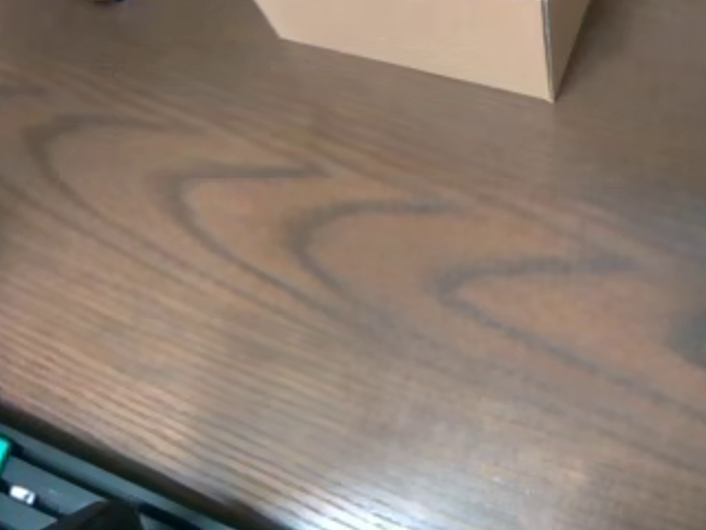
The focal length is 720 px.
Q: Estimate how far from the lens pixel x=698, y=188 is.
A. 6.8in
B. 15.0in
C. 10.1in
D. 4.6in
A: B
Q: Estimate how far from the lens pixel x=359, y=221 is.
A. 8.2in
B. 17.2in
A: B
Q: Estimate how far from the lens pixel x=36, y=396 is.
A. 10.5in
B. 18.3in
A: B
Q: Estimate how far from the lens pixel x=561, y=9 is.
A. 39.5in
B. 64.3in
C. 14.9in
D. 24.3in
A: C
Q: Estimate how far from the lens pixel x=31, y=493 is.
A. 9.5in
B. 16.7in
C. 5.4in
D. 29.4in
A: B
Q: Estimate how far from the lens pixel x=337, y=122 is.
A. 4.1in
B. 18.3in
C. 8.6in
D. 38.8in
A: B
